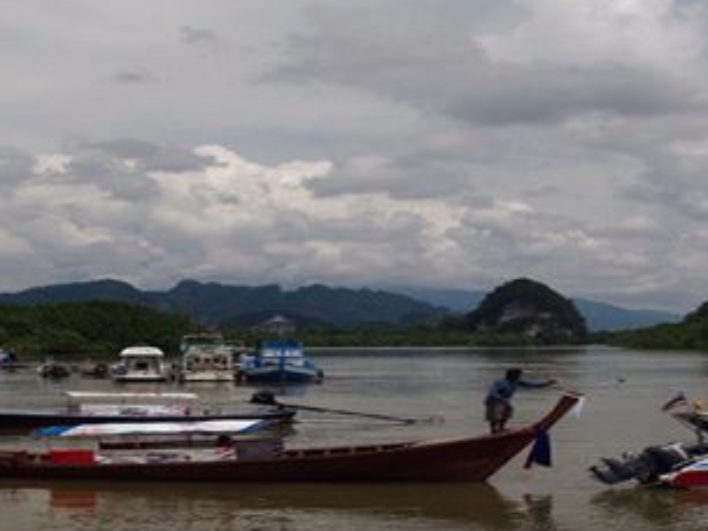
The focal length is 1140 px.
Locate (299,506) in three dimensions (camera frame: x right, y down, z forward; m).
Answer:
(-1.02, 4.57, 21.78)

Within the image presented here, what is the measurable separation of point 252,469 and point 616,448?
1238 centimetres

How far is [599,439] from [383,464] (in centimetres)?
1294

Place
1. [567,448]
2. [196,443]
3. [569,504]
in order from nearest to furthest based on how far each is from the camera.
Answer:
1. [569,504]
2. [196,443]
3. [567,448]

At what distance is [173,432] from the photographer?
2573 centimetres

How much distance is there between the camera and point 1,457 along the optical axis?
25.5m

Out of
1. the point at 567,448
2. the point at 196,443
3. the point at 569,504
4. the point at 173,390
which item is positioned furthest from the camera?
the point at 173,390

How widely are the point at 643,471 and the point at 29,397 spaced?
152 feet

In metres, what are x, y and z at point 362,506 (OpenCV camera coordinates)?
(0.17, 4.55, 21.55)

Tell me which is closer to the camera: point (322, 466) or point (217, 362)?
point (322, 466)

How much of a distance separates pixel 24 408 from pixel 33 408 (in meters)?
0.43

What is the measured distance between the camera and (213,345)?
80987mm

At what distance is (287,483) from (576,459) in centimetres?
836

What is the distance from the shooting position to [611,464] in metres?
22.5

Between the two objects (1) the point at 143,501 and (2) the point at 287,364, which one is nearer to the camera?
(1) the point at 143,501

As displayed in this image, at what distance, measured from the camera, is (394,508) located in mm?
21248

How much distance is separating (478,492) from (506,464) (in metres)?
3.22

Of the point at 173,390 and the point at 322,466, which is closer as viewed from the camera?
the point at 322,466

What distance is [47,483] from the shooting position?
81.9 ft

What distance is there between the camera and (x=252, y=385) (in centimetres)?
7214

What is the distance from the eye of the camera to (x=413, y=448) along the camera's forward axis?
76.5 feet

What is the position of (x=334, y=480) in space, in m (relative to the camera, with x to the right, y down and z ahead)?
(-0.39, 4.44, 23.61)

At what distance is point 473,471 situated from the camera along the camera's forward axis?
23.4 metres
